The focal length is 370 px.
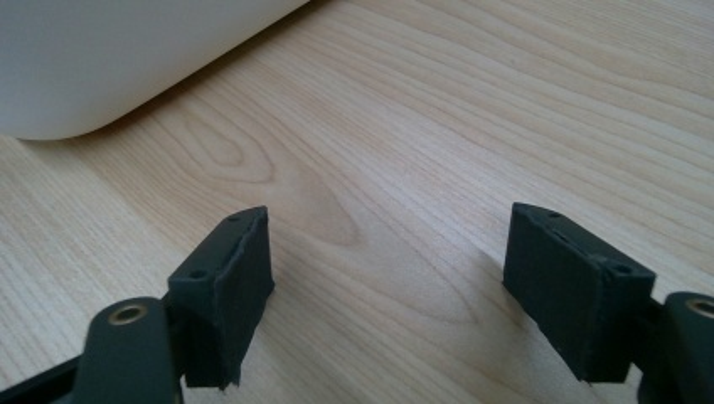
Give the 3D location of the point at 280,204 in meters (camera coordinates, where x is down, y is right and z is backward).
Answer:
(0.001, -0.025, -0.123)

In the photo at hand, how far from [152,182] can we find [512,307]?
0.12 metres

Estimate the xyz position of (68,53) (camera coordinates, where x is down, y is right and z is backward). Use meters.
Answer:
(-0.046, -0.089, -0.112)

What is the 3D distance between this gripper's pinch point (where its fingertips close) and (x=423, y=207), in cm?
1.7

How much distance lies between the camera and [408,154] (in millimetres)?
133

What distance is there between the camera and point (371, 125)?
0.14 meters

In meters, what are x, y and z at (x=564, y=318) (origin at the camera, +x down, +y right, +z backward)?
(0.023, 0.041, -0.072)

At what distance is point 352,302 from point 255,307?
0.114 feet

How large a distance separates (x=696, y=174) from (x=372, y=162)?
11.3 centimetres

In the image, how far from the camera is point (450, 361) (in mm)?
97

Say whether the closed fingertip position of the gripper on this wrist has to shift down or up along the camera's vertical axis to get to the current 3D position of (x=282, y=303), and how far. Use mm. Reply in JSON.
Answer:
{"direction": "down", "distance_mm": 23}

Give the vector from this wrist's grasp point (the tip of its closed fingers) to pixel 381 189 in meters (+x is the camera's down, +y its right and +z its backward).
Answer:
(-0.011, 0.000, -0.013)

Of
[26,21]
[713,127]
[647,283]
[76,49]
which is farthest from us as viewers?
[713,127]

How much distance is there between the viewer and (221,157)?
0.435 ft

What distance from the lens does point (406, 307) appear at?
105mm

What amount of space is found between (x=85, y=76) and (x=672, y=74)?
0.22 meters

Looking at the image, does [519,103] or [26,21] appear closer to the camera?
[26,21]

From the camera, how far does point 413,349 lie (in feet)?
0.33

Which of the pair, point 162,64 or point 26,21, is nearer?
point 26,21

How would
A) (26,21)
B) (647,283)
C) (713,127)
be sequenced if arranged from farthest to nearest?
(713,127), (26,21), (647,283)

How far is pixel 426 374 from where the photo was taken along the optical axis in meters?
0.10

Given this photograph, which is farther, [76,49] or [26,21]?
[76,49]

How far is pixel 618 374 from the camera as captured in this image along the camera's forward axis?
67mm

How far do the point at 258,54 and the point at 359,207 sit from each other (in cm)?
8.9

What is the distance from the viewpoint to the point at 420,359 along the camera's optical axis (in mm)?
98

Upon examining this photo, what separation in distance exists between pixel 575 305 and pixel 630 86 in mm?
125

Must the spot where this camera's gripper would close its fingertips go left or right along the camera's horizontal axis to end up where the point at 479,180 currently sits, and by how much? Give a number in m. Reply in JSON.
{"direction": "right", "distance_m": 0.034}
